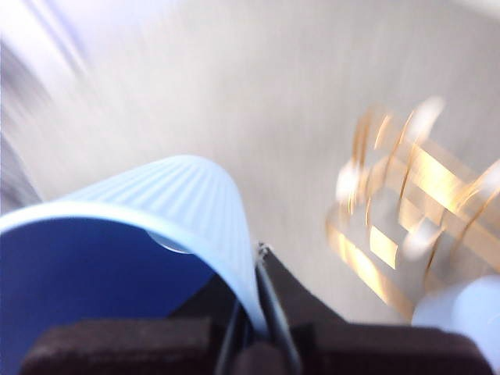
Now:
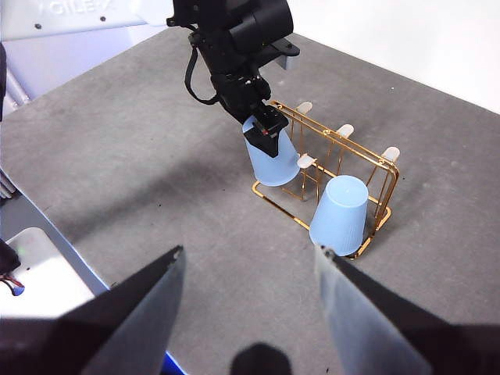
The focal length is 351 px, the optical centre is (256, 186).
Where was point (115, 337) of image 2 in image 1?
on the gripper
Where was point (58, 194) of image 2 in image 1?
hidden
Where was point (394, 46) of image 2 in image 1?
out of view
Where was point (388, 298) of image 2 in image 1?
on the gripper
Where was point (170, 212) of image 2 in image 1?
hidden
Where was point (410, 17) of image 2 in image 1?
out of view
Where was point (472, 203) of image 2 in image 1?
out of view
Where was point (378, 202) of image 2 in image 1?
out of view
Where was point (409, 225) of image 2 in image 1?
out of view
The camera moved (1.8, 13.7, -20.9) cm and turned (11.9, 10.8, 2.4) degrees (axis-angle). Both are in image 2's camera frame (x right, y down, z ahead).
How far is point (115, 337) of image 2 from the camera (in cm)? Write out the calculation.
Match in image 1: it moves with the camera, so can't triangulate
Depth ≈ 7.5 cm
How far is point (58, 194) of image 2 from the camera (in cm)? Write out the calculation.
Match in image 1: hidden, so can't triangulate
Depth ≈ 67.2 cm
